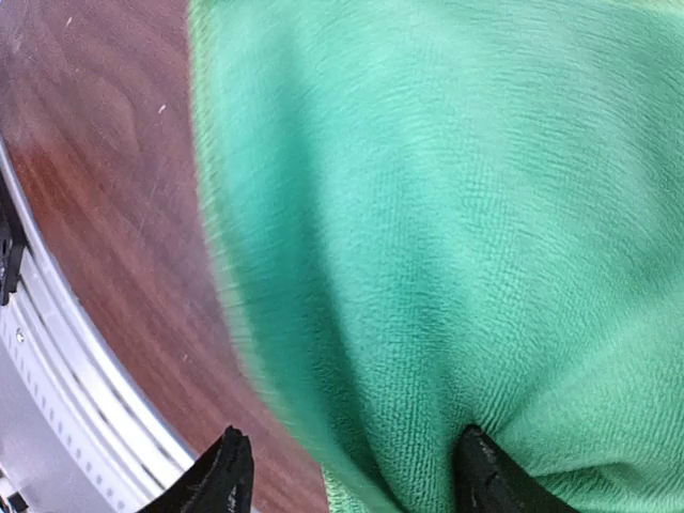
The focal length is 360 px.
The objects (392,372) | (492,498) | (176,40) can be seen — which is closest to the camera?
(492,498)

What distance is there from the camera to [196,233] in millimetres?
112

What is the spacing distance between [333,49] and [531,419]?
0.11 m

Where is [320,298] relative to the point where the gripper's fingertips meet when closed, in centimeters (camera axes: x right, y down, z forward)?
(-0.9, -4.3, 0.1)

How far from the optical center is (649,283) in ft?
0.22

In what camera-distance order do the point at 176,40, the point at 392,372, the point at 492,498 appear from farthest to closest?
the point at 176,40, the point at 392,372, the point at 492,498

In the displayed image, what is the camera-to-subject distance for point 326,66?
0.281 feet

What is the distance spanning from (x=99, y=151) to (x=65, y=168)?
0.03 metres

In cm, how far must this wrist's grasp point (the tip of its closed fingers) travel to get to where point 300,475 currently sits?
3.8

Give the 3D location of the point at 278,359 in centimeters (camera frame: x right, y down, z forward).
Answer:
(-2.0, 3.0, 10.0)

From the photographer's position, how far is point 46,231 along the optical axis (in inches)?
5.73

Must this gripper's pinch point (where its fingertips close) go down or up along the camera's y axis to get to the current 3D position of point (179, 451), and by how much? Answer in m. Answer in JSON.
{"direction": "down", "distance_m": 0.033}

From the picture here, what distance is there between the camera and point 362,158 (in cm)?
8.7

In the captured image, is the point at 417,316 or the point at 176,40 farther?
the point at 176,40

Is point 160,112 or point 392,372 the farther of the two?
point 160,112

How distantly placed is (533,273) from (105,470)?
24.6 centimetres

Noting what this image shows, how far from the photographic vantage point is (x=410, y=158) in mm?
83

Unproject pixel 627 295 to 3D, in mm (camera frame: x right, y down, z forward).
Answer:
(68, 10, 69)

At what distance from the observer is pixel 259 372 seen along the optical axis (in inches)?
4.38

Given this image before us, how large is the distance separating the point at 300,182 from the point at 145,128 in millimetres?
72

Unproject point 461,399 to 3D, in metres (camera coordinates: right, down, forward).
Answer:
(0.028, 0.036, 0.083)

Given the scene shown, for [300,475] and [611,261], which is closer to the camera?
[611,261]

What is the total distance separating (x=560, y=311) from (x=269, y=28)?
10.7 centimetres

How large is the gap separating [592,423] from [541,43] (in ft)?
0.31

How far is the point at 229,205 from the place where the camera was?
0.10 m

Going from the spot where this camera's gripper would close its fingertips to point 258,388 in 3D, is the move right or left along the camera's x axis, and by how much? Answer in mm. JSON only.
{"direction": "left", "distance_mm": 31}

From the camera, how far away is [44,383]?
168mm
